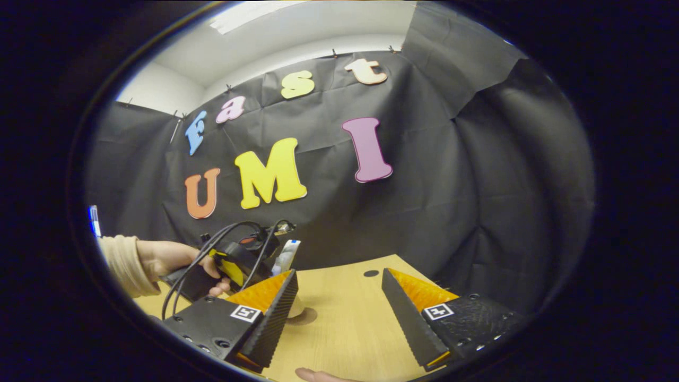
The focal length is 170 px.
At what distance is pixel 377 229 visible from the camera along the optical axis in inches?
25.91

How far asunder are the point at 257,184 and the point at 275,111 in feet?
1.576

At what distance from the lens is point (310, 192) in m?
0.703

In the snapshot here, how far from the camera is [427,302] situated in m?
0.077

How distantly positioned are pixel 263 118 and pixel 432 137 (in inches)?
34.59

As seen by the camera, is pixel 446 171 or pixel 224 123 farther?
pixel 224 123

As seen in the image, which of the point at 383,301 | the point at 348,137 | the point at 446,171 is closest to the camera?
the point at 383,301

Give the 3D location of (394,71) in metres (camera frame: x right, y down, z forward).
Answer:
(0.289, -0.756, 0.644)

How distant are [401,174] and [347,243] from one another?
0.386 m

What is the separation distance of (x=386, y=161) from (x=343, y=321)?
0.622 m

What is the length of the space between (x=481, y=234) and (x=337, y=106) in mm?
939

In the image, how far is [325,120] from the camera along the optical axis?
73.7 cm

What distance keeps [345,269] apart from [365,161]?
1.617 ft

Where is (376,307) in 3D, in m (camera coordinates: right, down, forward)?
(0.086, 0.308, 0.322)

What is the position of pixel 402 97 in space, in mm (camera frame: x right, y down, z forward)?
(287, -521, 636)

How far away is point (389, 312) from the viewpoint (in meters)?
0.290

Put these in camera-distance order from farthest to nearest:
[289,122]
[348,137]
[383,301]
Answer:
[289,122]
[348,137]
[383,301]

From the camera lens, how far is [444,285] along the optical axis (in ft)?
1.855

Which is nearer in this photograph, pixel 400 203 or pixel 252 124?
pixel 400 203

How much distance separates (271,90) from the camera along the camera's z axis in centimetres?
81.4

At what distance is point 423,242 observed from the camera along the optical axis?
1.978 feet

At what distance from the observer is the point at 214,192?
0.767 m
